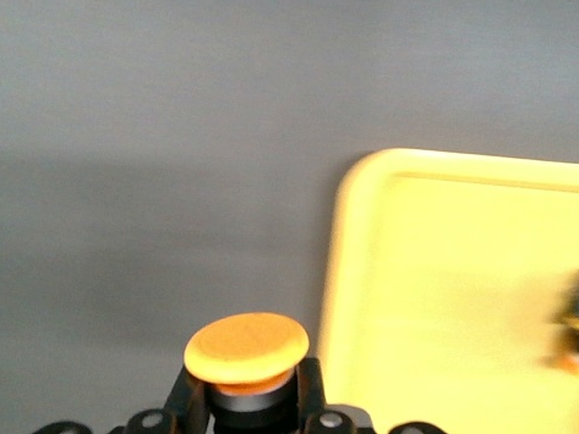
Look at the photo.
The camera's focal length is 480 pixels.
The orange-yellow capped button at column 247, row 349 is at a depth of 0.142 m.
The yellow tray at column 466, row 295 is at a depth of 0.357 m.
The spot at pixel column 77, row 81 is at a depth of 0.322 m.
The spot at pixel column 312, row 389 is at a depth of 0.135 m.
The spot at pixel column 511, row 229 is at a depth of 0.343 m.
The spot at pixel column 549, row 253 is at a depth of 0.347 m.
